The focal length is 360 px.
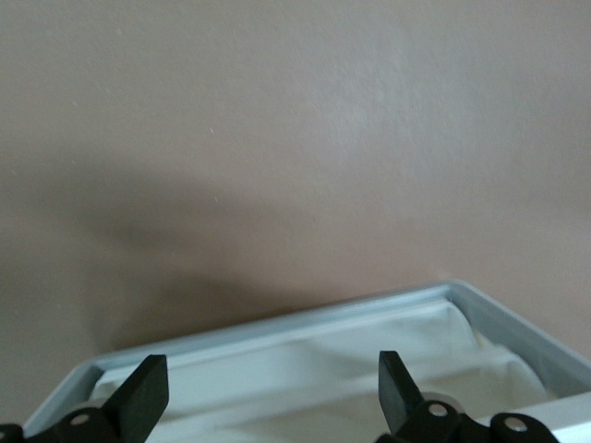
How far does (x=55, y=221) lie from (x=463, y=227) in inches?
11.30

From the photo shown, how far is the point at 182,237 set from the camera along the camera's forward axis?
249 millimetres

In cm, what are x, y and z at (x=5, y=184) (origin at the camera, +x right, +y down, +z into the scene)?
(-19.1, -2.7, 23.1)

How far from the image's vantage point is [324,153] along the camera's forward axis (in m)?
0.24

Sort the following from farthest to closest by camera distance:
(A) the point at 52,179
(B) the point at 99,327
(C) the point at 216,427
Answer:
1. (B) the point at 99,327
2. (A) the point at 52,179
3. (C) the point at 216,427

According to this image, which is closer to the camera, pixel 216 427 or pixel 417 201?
pixel 216 427

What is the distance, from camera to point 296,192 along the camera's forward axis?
0.25 metres

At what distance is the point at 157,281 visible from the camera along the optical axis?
10.05 inches

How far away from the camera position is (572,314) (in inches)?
11.43

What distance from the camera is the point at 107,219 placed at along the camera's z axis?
0.24 m

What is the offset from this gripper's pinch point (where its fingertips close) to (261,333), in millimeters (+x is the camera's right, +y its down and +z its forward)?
(-16, 14, 88)

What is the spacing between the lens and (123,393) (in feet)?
0.39

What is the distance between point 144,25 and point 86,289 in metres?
0.18

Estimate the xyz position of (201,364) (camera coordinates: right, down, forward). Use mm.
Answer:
(-67, 97, 249)

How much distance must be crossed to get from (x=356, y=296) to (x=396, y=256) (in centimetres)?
4.3

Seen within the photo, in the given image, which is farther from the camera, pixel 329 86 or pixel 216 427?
pixel 329 86

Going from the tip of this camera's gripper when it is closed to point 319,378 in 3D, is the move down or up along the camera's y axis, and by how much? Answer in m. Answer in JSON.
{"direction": "down", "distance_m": 0.048}

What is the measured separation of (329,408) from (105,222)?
0.19 meters

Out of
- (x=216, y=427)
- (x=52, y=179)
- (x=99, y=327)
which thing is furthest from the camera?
(x=99, y=327)

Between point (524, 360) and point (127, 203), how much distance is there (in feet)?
0.85

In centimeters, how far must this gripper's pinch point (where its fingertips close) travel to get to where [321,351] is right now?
9.6

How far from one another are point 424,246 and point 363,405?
12.5 cm

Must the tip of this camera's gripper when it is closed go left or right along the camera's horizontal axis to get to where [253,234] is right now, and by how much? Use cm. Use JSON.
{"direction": "left", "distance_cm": 2.1}

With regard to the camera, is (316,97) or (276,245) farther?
(276,245)

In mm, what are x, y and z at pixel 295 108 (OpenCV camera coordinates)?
(-2, -77, 235)

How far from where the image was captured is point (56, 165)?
0.758 ft

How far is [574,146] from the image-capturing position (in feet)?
0.84
